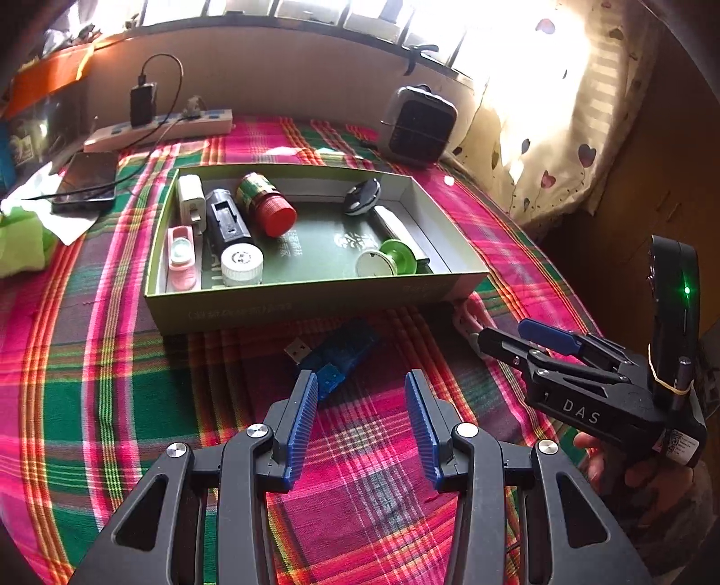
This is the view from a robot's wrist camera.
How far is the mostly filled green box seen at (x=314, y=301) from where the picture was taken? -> approximately 0.159 metres
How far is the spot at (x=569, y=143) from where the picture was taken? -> approximately 0.465 metres
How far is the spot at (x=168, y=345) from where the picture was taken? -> approximately 0.130 metres
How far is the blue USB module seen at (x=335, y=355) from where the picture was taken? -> approximately 0.148 metres
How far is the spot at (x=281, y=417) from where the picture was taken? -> approximately 0.085 metres
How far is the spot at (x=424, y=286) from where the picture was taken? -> approximately 0.191 metres
